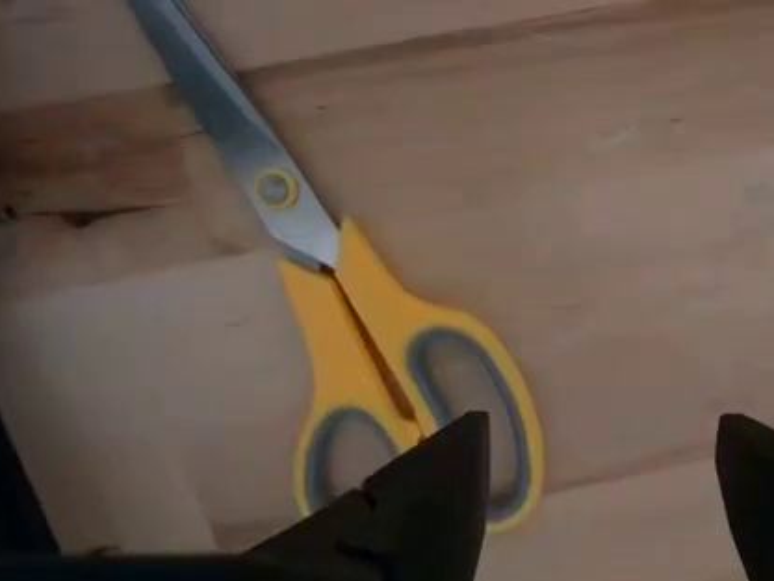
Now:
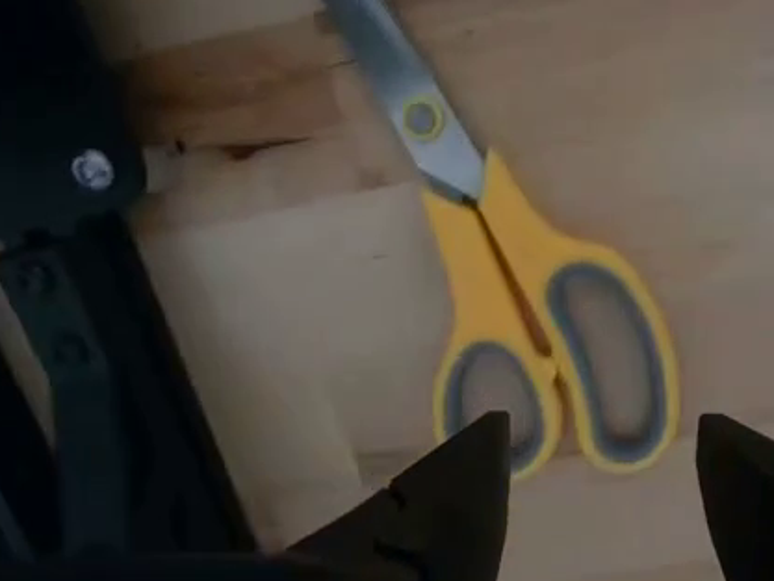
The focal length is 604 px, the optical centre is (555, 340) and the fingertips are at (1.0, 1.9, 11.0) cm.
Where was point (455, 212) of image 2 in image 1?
[312, 280]
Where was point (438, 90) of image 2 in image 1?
[292, 162]
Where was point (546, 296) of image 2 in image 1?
[407, 360]
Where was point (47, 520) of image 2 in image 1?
out of view
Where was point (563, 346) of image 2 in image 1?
[426, 409]
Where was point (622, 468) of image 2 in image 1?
[493, 526]
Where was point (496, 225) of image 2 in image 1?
[353, 292]
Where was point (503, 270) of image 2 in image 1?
[363, 336]
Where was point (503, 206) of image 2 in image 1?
[361, 274]
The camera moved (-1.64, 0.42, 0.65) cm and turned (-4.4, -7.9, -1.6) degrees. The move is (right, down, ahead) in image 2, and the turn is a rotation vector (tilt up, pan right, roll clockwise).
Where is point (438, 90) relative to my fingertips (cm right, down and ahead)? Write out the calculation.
Same point in image 1: (292, 162)
Lens distortion: small
With the camera's turn undone = (292, 162) rotated by (4.4, 7.9, 1.6) degrees = (386, 114)
Shift in x = 386 − 438 = -52 px
Pixels from centre = 386 − 555 = -169 px
Depth = (focal length × move right − pixels from centre × move ahead) / shift = (604 × (-1.64) − (-169) × 0.65) / (-52) = (-990.56 − (-109.85)) / (-52) = -880.71 / (-52) = 16.9 cm
Right of the camera = (x − centre x) × depth / focal length = (438 − 555) × 16.9 / 604 = -3.3 cm
Down from the camera = (y − centre y) × depth / focal length = (90 − 340) × 16.9 / 604 = -7.0 cm
Offset = (right, down, depth) − fingertips = (-3.3, -7.0, 16.9) − (1.0, 1.9, 11.0) = (-4.3, -8.9, 5.9) cm
Is that point where the fingertips would close? no
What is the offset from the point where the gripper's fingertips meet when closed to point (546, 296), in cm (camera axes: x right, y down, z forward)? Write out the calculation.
Same point in image 1: (407, 360)
Lens distortion: small
With the camera's turn undone = (407, 360) rotated by (4.4, 7.9, 1.6) degrees = (493, 311)
Shift in x = 493 − 546 = -53 px
Pixels from centre = 493 − 555 = -62 px
Depth = (focal length × move right − pixels from centre × move ahead) / shift = (604 × (-1.64) − (-62) × 0.65) / (-53) = (-990.56 − (-40.3)) / (-53) = -950.26 / (-53) = 17.9 cm
Right of the camera = (x − centre x) × depth / focal length = (546 − 555) × 17.9 / 604 = -0.3 cm
Down from the camera = (y − centre y) × depth / focal length = (296 − 340) × 17.9 / 604 = -1.3 cm
Offset = (right, down, depth) − fingertips = (-0.3, -1.3, 17.9) − (1.0, 1.9, 11.0) = (-1.3, -3.2, 6.9) cm
Is that point where the fingertips would close? no
